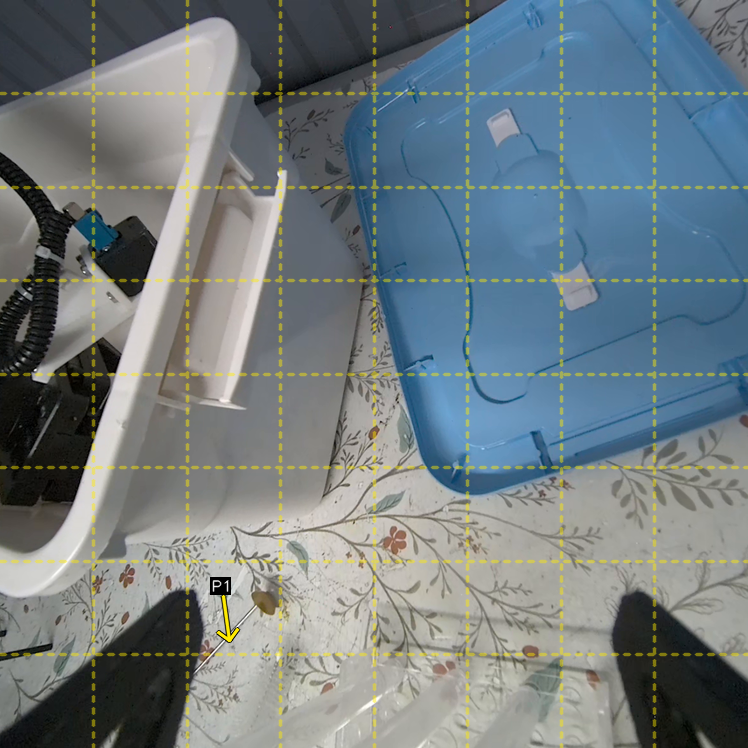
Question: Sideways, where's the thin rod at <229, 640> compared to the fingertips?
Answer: 4.8 inches left.

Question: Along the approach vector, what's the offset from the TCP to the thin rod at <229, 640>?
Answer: About 5.0 inches.

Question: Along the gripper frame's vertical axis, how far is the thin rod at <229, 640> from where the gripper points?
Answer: 8.1 inches down.

